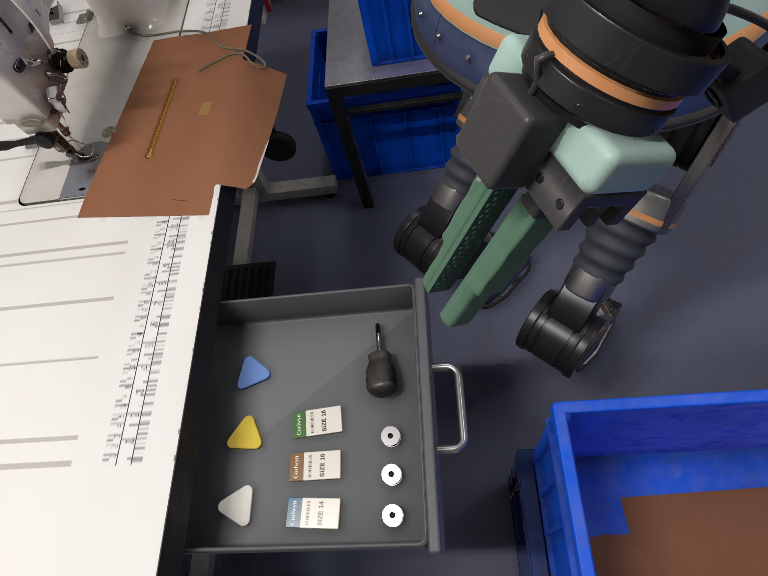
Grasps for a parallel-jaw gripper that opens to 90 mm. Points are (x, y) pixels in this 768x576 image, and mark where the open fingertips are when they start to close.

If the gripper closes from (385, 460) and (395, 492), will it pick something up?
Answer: Yes

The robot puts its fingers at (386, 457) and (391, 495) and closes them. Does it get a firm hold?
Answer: Yes

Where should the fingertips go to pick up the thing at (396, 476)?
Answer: [[391, 456], [395, 494]]

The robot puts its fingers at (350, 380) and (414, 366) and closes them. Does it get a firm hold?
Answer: No

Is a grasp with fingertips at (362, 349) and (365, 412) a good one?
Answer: No

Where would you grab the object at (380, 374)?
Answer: [[360, 379], [406, 374]]

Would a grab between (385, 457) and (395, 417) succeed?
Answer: Yes

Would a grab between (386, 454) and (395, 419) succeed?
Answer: Yes

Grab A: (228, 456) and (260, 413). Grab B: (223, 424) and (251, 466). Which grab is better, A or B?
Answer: A

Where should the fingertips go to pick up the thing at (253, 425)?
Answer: [[215, 455], [274, 420]]

